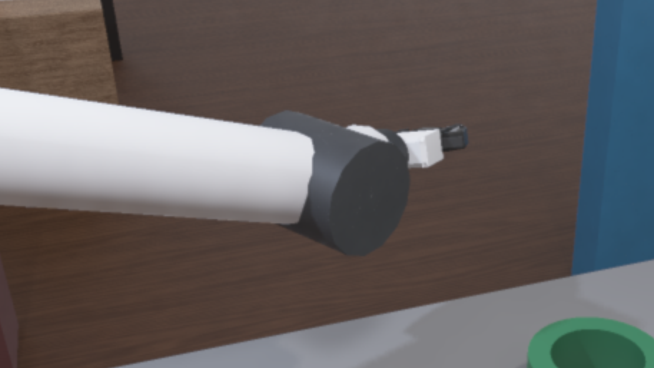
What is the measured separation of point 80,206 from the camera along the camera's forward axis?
57.8cm

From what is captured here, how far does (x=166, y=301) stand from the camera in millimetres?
2231

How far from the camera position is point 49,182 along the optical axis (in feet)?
1.81

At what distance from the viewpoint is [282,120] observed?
69.5 cm

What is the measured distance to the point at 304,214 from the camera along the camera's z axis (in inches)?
25.81

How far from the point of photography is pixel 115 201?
582 millimetres

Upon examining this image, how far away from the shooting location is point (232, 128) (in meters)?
0.63
